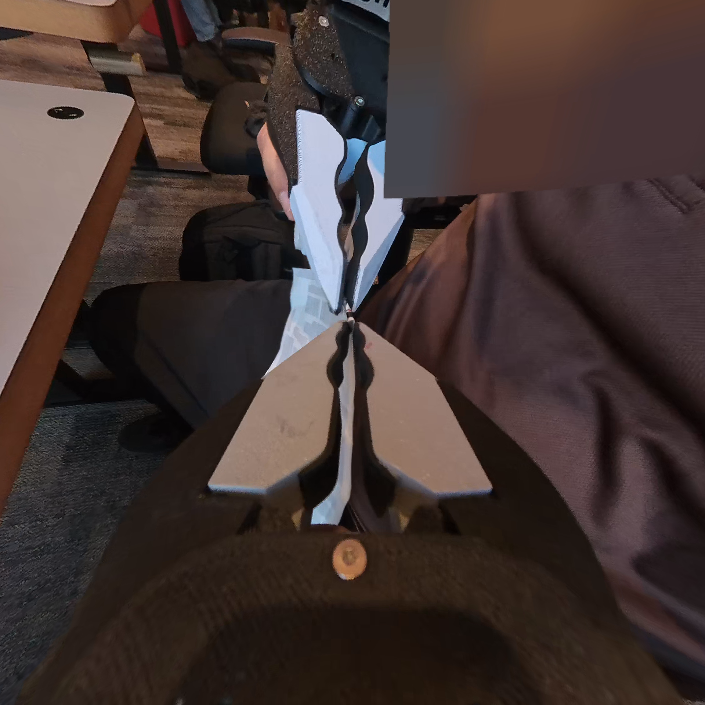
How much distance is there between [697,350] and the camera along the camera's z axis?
0.106 meters

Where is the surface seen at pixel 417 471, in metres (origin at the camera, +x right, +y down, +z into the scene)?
(0.015, 0.027, 0.068)

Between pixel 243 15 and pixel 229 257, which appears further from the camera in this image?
pixel 243 15

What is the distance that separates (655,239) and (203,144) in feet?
3.447

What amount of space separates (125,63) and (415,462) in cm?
67.3

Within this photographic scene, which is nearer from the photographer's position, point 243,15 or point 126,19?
point 126,19

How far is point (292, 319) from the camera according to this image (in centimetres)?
20.4

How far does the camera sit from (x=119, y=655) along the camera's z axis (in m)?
0.040

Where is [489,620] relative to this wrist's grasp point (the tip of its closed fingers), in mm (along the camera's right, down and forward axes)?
(20, 54, -109)

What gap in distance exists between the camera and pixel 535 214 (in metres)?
0.171

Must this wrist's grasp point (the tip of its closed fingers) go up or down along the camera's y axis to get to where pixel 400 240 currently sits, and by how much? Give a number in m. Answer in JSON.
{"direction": "up", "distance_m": 0.138}

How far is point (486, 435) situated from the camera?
7.7 cm

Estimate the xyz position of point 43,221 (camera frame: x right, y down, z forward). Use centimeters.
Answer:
(-26.4, -11.2, 25.2)

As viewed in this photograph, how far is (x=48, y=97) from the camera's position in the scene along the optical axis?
1.195ft

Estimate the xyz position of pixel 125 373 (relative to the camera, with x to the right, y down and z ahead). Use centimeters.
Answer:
(-26.9, 2.5, 35.0)

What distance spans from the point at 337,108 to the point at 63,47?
317.0cm

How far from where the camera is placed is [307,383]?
9.4 centimetres

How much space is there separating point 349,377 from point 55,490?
0.940 m

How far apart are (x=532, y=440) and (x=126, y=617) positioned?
6.26 inches

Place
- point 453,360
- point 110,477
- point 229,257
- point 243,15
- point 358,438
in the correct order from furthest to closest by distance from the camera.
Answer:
point 243,15, point 110,477, point 229,257, point 358,438, point 453,360

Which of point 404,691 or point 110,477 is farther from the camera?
point 110,477

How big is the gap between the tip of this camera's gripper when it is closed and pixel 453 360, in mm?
66

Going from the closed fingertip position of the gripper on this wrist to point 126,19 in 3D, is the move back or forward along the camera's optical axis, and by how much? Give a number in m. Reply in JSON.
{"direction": "forward", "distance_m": 0.234}

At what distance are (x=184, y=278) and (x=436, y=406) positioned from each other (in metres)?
0.800

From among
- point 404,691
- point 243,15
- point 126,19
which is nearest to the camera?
point 404,691

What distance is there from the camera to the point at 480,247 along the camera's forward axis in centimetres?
19.5

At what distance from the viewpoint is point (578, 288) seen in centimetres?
14.6
